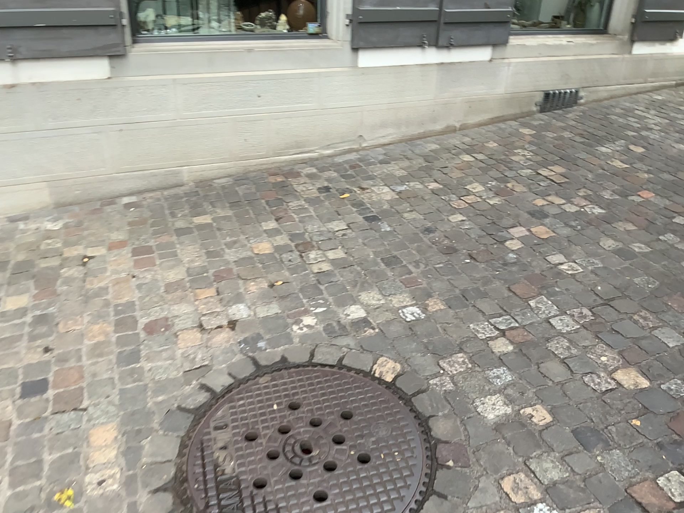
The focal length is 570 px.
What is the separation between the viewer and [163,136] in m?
3.27

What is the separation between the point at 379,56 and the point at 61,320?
245cm

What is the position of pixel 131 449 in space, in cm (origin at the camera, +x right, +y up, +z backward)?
(-61, -57, -168)

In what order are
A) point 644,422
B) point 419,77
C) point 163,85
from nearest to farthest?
point 644,422 < point 163,85 < point 419,77

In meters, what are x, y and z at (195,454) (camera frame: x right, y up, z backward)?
(-0.41, -0.58, -1.66)

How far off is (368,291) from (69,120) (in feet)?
6.12

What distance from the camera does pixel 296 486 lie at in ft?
5.16

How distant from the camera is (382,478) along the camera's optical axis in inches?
62.8

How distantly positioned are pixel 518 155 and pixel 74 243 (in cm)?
271

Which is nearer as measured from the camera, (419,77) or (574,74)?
(419,77)

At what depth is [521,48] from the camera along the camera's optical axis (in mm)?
4117

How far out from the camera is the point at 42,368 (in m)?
1.98

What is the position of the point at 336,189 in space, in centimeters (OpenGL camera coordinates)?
(0, 39, -331)

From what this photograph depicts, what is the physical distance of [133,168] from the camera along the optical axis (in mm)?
3273

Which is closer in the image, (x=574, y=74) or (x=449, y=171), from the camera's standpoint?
(x=449, y=171)

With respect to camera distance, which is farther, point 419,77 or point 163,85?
point 419,77

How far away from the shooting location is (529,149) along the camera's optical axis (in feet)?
12.5

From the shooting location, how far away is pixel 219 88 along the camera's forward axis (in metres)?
3.29

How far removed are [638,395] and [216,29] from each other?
2874 millimetres

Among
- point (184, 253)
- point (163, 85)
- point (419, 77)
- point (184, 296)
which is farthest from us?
point (419, 77)

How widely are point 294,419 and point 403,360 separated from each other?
460 mm

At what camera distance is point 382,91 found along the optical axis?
3768 mm

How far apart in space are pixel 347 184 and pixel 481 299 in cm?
130
